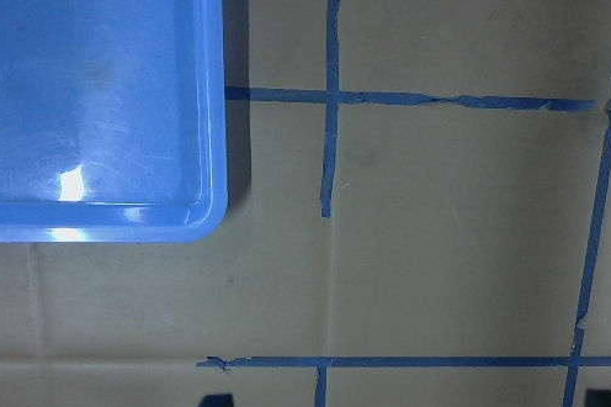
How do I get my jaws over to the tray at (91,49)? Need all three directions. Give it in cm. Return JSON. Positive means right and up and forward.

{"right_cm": -22.3, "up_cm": 13.9, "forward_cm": 29.8}

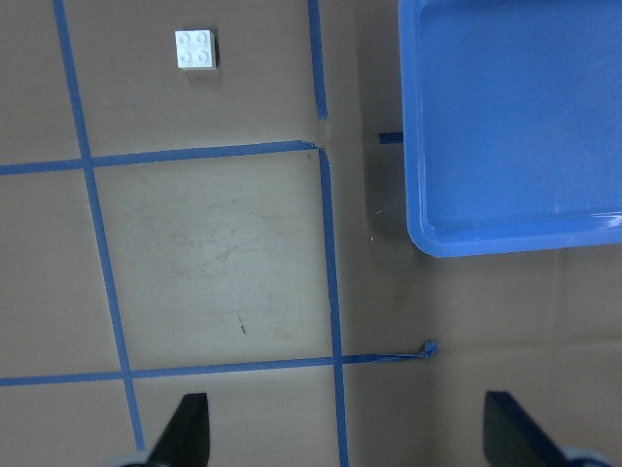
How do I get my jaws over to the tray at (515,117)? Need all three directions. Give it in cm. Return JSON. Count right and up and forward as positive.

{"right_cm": 18.5, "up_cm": 14.1, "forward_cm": 30.4}

